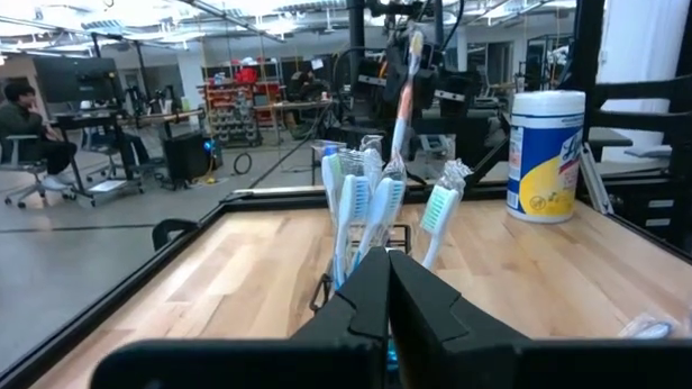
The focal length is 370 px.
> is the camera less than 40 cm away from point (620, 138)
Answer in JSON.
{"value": false}
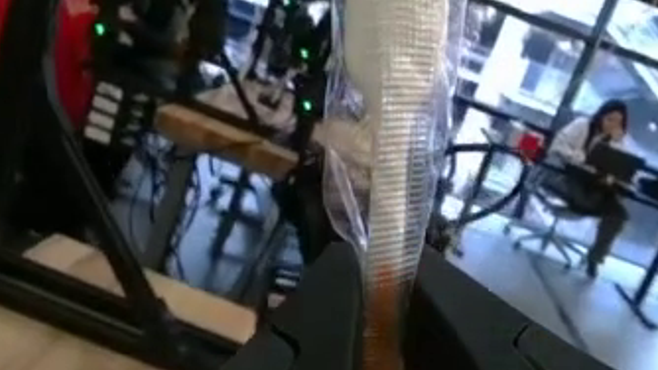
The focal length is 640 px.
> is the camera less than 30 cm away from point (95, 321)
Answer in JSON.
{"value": false}
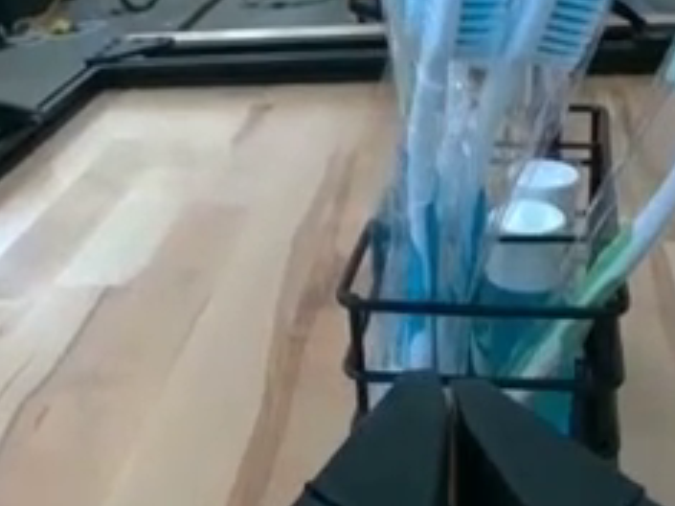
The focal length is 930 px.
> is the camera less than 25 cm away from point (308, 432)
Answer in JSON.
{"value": false}
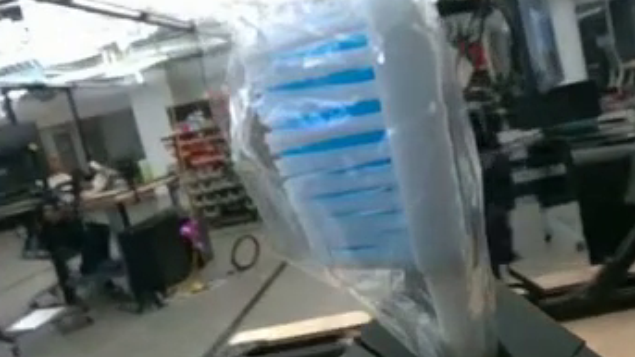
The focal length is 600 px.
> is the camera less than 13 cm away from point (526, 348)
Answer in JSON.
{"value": true}
